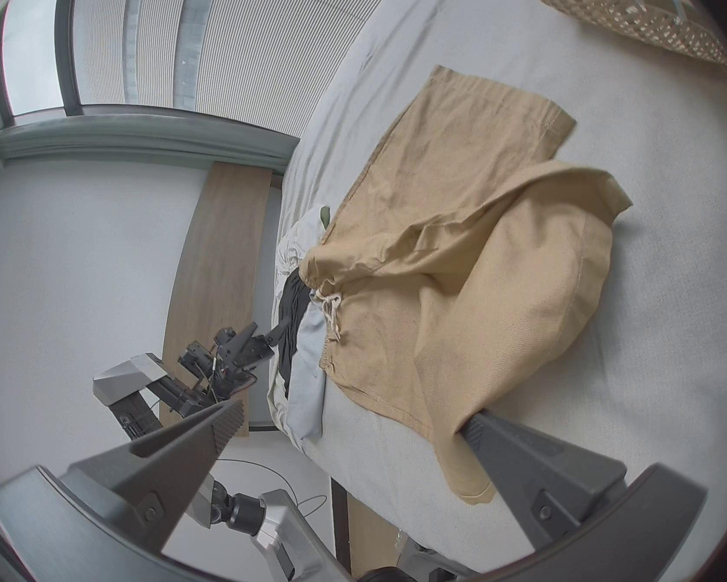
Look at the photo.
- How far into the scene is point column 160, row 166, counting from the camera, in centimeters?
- I'd estimate 97.1 centimeters.
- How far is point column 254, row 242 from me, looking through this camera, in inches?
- Around 43.0 inches.
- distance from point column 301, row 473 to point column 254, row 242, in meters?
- Roughly 1.215 meters.
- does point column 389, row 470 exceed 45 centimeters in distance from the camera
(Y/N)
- N
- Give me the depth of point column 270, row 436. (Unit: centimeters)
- 88.9 centimeters or so.
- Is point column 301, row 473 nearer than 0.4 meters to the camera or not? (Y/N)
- N
